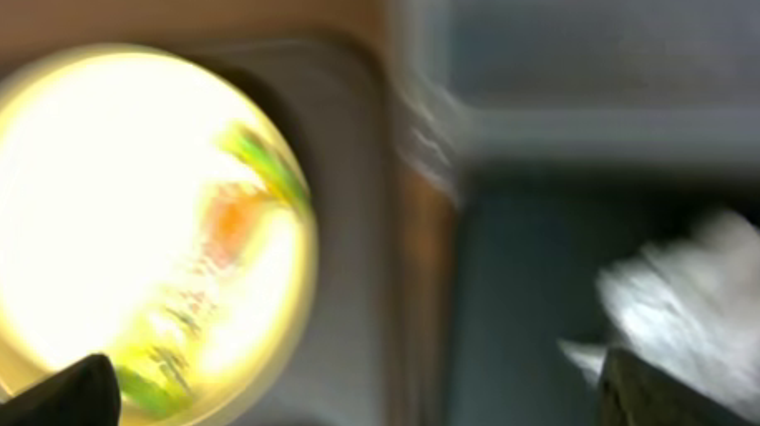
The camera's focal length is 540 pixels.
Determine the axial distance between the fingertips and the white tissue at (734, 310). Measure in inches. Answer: 4.7 in
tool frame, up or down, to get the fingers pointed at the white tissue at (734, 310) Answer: Down
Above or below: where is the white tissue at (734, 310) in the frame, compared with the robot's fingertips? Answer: Above
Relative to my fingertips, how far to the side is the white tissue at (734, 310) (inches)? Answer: Right 6.6 in
